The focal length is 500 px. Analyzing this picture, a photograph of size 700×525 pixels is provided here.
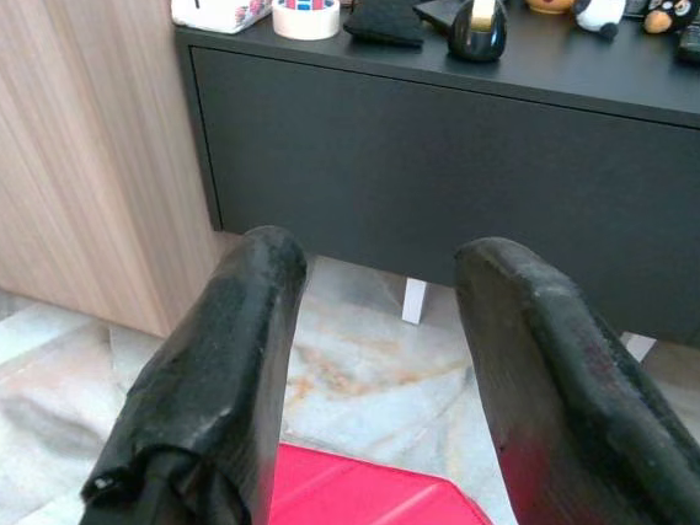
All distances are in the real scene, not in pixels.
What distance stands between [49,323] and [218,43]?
694 mm

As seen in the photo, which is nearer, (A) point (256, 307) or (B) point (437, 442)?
(A) point (256, 307)

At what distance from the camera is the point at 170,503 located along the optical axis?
0.063 m

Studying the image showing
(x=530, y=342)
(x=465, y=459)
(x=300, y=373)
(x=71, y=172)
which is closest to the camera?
(x=530, y=342)

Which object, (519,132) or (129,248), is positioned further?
(129,248)

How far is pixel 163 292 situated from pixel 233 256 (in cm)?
76.6

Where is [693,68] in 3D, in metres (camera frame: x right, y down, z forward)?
(0.428, -0.242, 0.611)

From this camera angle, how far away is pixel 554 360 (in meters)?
0.061

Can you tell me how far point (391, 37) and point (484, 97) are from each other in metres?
0.150

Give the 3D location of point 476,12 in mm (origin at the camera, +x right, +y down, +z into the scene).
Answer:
(149, -295, 580)

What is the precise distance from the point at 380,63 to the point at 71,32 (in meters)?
0.340

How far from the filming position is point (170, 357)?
0.063 metres

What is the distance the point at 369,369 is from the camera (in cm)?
93.9

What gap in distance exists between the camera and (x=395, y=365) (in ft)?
3.109

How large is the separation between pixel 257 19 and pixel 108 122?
0.812 ft

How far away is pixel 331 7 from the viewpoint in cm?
63.5

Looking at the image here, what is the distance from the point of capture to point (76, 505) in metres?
0.741

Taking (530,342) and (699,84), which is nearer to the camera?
(530,342)

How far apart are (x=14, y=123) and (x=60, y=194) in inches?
4.23

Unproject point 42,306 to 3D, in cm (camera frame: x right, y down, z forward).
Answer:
(-64.4, 9.3, 102.5)

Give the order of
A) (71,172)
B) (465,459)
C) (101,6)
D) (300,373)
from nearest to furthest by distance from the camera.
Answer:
(101,6) → (71,172) → (465,459) → (300,373)

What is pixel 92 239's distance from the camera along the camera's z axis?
2.428ft

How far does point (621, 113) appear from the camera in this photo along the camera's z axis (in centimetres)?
54.3
